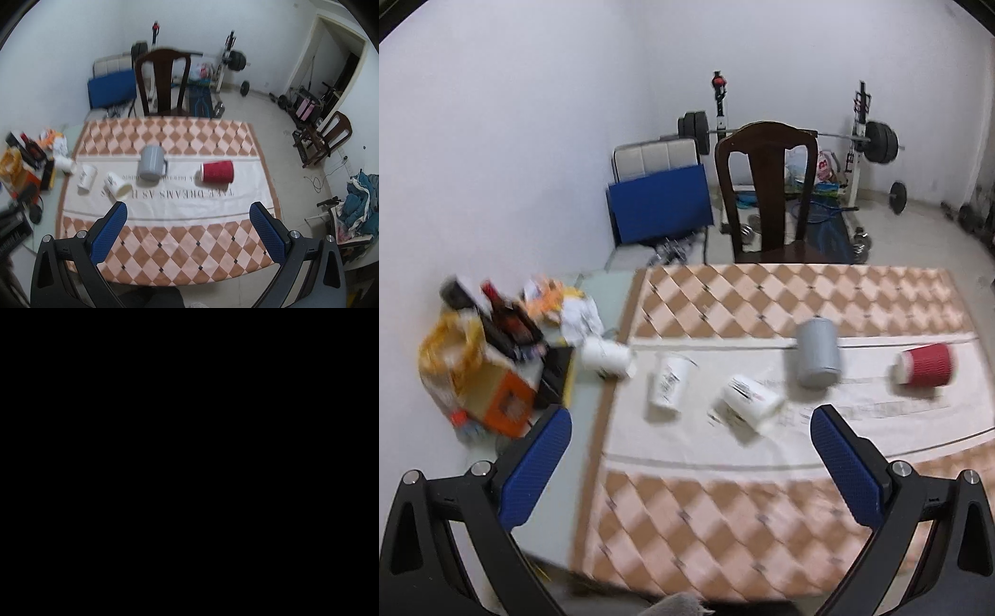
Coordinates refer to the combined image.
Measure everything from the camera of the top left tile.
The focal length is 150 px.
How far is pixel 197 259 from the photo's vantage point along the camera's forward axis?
379 millimetres

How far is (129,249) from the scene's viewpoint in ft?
1.216

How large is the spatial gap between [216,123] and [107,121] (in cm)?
54.7

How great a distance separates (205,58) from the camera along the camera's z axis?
1.852 m

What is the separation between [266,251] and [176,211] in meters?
0.365

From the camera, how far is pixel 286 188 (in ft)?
4.504

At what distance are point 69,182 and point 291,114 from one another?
3170 millimetres

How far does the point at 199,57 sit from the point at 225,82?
712 mm

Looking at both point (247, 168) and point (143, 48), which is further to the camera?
point (143, 48)

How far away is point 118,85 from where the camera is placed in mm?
1045

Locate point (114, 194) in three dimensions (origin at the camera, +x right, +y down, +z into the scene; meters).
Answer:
(-0.235, 0.109, 0.414)

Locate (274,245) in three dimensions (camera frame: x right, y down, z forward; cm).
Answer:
(5.6, 5.5, 7.1)

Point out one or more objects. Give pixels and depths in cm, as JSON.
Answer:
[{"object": "red ribbed cup", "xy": [217, 171], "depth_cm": 48.1}, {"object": "white paper cup", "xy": [117, 184], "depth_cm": 41.5}, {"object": "checked tablecloth", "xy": [180, 246], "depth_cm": 39.8}, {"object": "dark wooden chair", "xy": [164, 80], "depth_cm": 99.1}, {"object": "grey mug", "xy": [151, 163], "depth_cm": 46.1}]

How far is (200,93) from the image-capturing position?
5.852 ft

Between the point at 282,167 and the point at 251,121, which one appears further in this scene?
the point at 251,121

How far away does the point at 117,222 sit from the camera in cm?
9.4

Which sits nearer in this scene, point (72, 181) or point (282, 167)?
point (72, 181)

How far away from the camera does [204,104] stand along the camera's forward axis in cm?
171.2
